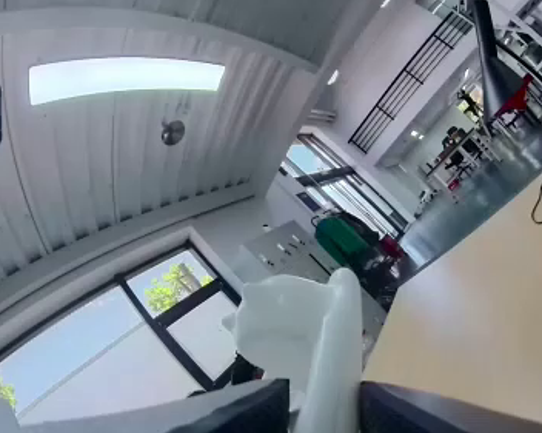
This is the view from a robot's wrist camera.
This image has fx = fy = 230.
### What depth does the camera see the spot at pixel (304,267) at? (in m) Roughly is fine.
2.33 metres

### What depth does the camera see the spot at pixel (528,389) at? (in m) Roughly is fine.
0.13 metres

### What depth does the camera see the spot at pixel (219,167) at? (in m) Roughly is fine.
2.87 metres

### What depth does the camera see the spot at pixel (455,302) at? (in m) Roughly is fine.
0.47 metres

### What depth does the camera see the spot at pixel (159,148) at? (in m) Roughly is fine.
2.11 metres

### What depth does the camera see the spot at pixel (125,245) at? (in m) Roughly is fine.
2.21 metres

